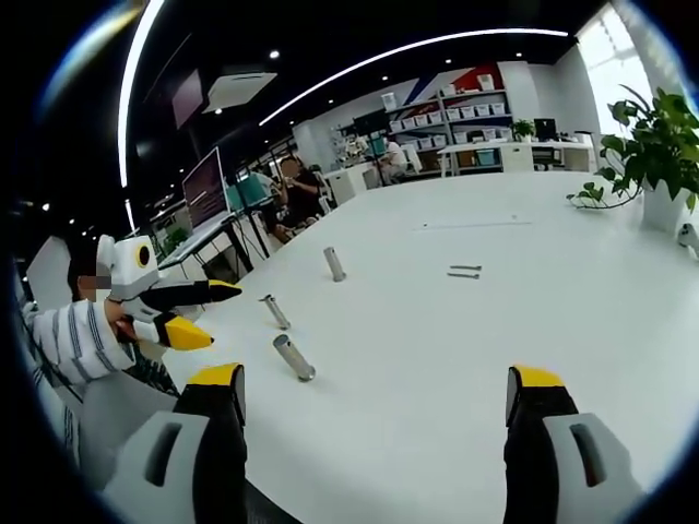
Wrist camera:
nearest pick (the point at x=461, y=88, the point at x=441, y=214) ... The point at x=441, y=214
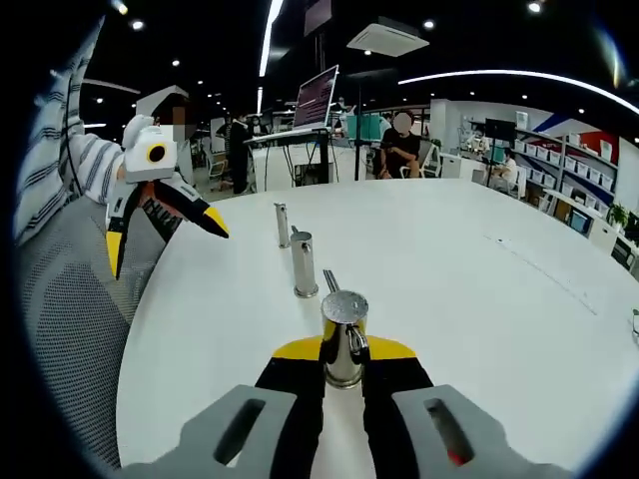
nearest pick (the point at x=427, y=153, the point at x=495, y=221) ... The point at x=495, y=221
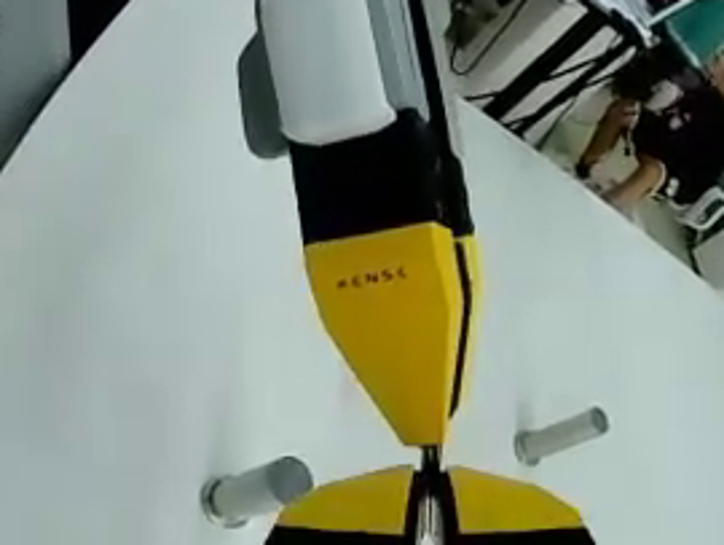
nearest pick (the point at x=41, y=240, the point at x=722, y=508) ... The point at x=41, y=240
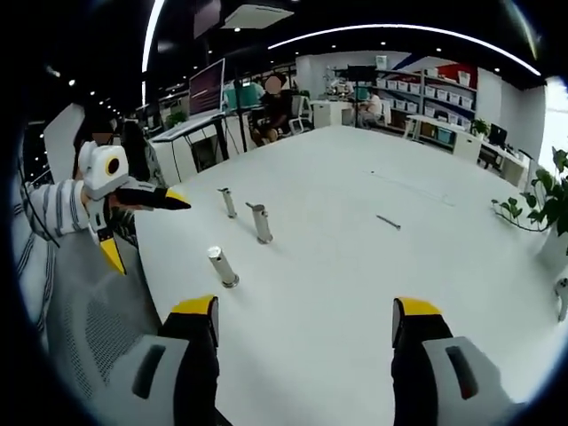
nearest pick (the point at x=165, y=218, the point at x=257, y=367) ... The point at x=257, y=367
